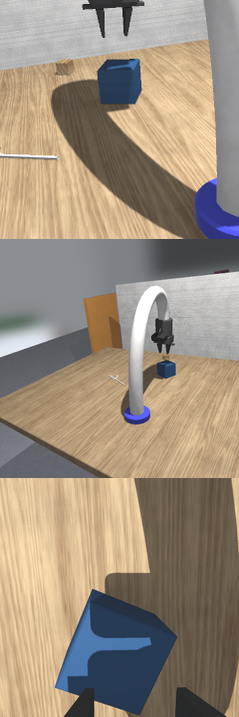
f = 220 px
Relative to the block at column 116, row 653, the spot at pixel column 10, row 522 is further back by 3.7 centimetres.
From the viewpoint of this photo, the spot at pixel column 110, row 712 is 21.6 centimetres away.
Relative to the camera, the spot at pixel column 117, row 683 sits at a depth of 14.3 centimetres.
When the spot at pixel column 132, row 704 and the spot at pixel column 238, row 685 are compared by distance to the camera, the closer is the spot at pixel column 132, row 704.
Along the camera's viewing axis, the spot at pixel column 24, row 565 is 18.3 centimetres out.
The Euclidean distance from the block at column 116, row 653 to the spot at pixel column 10, row 522 measures 13.6 centimetres.
The distance from the camera to the spot at pixel column 11, row 519 is 17.6 centimetres.
